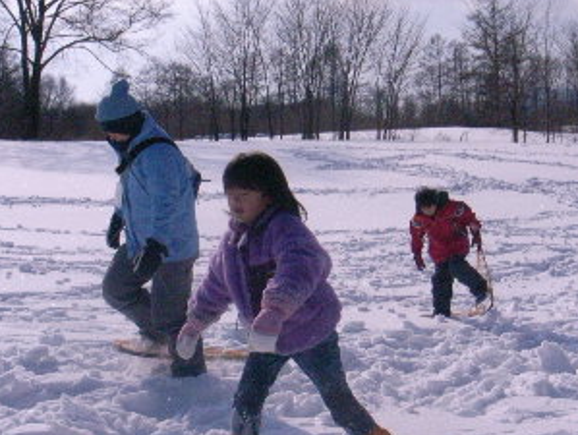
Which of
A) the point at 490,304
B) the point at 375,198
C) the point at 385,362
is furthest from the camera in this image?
the point at 375,198

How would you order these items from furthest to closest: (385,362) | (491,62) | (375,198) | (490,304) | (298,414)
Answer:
1. (491,62)
2. (375,198)
3. (490,304)
4. (385,362)
5. (298,414)

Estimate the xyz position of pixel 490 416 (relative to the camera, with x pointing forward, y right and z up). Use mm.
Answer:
(4500, 1097, -1085)

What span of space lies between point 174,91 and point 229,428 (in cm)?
4765

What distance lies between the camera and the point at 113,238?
225 inches

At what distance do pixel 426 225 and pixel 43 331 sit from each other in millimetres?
3350

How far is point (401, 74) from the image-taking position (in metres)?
46.9

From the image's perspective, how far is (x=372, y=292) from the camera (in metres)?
8.39

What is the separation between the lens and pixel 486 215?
15.2m

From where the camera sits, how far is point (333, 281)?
8.92m

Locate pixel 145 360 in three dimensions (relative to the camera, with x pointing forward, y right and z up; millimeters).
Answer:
(5414, -865, -874)

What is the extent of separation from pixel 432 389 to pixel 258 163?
2.23 m

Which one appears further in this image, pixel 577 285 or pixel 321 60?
pixel 321 60

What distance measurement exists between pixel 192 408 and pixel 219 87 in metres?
42.2

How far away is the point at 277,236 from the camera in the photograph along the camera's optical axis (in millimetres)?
3464

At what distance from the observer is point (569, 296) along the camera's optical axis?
8113 millimetres

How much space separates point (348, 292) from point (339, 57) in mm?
38229

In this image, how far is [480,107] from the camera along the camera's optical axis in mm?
47008

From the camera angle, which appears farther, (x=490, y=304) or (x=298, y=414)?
(x=490, y=304)

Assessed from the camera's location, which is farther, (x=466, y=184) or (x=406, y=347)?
(x=466, y=184)

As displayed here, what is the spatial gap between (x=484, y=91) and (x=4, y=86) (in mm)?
23537

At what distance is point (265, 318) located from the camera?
10.8 feet

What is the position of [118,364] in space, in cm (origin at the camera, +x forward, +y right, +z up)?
(535, -101, -88)
